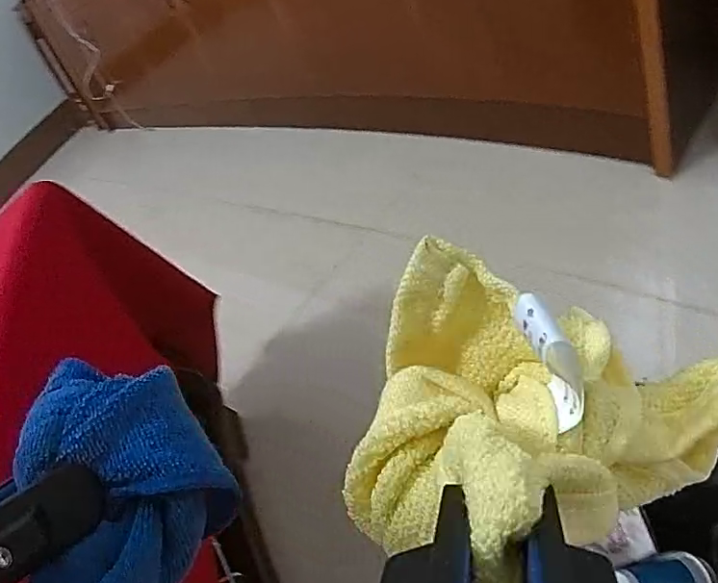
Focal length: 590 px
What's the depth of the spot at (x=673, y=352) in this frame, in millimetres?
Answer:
625 mm
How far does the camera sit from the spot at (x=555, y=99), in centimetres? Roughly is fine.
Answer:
89 cm
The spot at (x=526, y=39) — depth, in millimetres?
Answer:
831 mm
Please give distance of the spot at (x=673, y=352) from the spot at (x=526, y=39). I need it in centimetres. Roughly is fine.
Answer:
52 cm
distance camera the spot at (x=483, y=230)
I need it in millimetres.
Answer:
910 mm
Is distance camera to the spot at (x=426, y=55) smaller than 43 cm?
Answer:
nope
